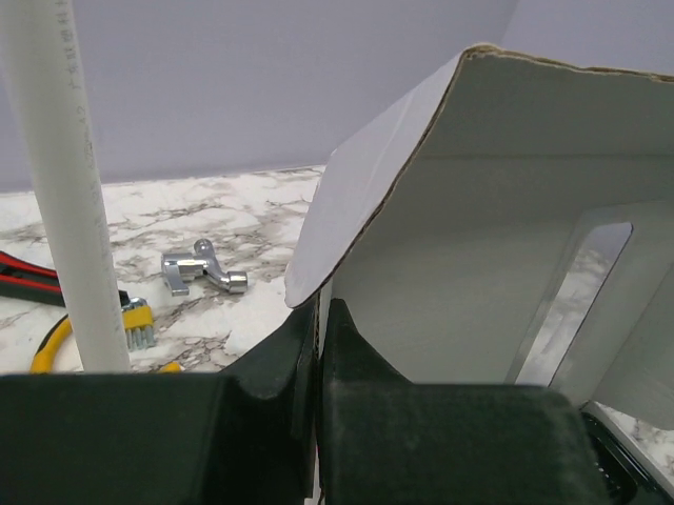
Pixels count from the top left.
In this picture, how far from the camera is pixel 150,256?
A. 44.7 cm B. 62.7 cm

A. 44.7 cm

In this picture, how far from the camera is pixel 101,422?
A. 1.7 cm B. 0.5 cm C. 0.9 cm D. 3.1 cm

D. 3.1 cm

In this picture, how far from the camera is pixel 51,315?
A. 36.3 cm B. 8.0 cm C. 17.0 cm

A. 36.3 cm

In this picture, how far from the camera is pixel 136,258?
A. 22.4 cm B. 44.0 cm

B. 44.0 cm

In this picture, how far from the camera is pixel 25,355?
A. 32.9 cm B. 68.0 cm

A. 32.9 cm

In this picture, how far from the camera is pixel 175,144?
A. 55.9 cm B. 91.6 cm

A. 55.9 cm

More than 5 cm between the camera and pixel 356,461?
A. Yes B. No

B. No

